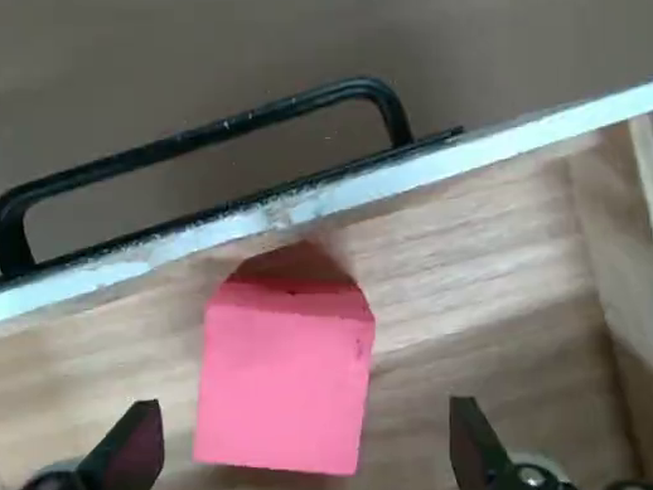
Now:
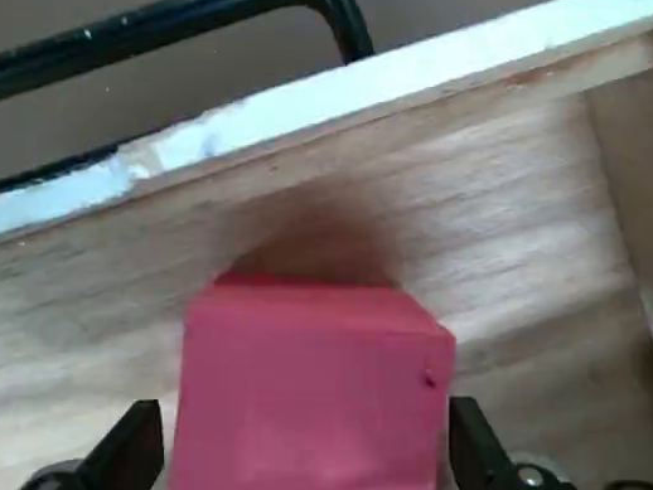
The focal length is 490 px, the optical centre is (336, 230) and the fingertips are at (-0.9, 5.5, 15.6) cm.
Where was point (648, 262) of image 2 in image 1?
[603, 275]
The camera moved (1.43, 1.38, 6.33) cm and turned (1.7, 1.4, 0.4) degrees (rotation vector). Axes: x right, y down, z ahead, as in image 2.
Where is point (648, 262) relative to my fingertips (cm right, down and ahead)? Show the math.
In image 1: (603, 275)
Lens distortion: small
Corrected for the turn = (603, 275) rotated by (-1.7, -1.4, -0.4) degrees = (589, 287)
Disparity in x = 589 - 648 = -59 px
Pixels from centre = 589 - 336 = 253 px
Depth = (focal length * move right - pixels from centre * move ahead) / disparity = (490 * 1.43 - 253 * 6.33) / (-59) = (700.7 - 1601.49) / (-59) = -900.79 / (-59) = 15.3 cm
Right of the camera = (x - centre x) * depth / focal length = (648 - 336) * 15.3 / 490 = 9.7 cm
Down from the camera = (y - centre y) * depth / focal length = (262 - 230) * 15.3 / 490 = 1.0 cm
Offset = (right, down, depth) - fingertips = (9.7, 1.0, 15.3) - (-0.9, 5.5, 15.6) = (10.6, -4.5, -0.3) cm
If I closed now, would that point be between the fingertips? no
